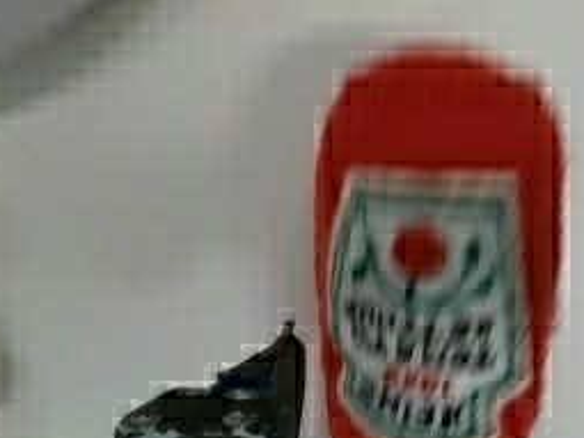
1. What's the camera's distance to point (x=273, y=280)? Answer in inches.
Roughly 8.5 inches.
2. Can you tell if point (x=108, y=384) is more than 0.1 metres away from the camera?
yes
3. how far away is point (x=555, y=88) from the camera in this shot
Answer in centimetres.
20.9 centimetres.
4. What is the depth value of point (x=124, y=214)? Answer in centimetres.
Estimated at 22.0 centimetres.
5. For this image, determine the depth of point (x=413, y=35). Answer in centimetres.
Depth: 21.4 centimetres.
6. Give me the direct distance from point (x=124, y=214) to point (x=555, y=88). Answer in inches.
Approximately 5.4 inches.
